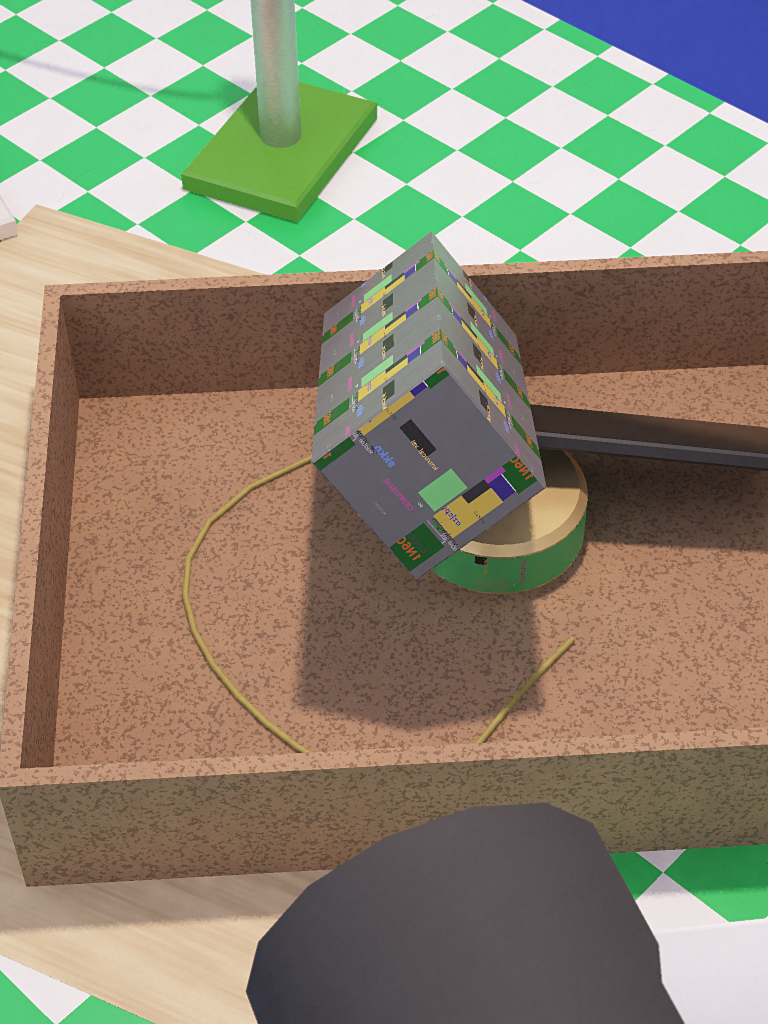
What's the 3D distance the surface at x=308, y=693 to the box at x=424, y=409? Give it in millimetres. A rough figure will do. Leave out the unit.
167

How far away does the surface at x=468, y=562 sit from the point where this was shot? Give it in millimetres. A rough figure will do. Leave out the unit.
879

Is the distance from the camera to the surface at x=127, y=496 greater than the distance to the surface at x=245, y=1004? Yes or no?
Yes.

